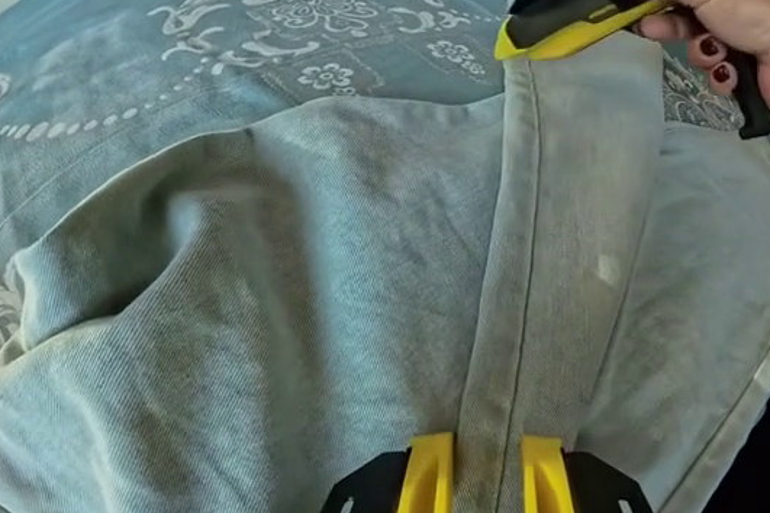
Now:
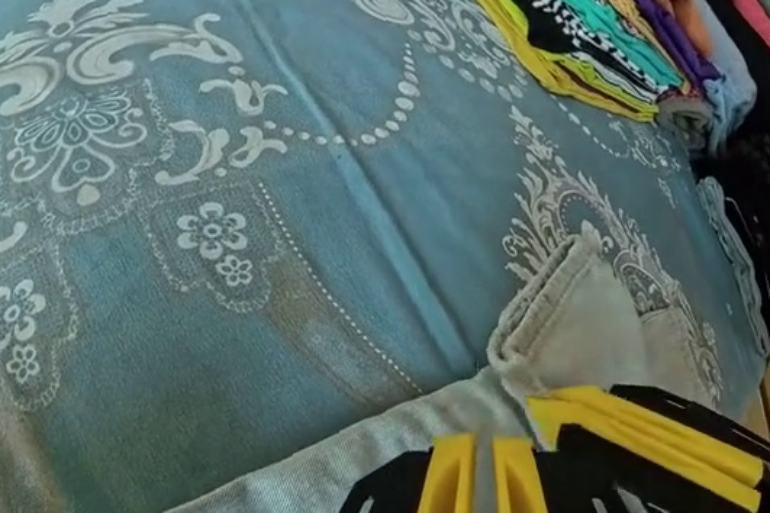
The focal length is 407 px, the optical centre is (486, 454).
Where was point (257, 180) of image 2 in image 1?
[462, 34]
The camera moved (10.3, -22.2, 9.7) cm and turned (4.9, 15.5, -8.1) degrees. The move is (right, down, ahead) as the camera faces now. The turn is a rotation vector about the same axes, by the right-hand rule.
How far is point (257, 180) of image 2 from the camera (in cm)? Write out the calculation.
Same point in image 1: (462, 34)
Lens distortion: too large to triangulate
Depth ~ 20.1 cm
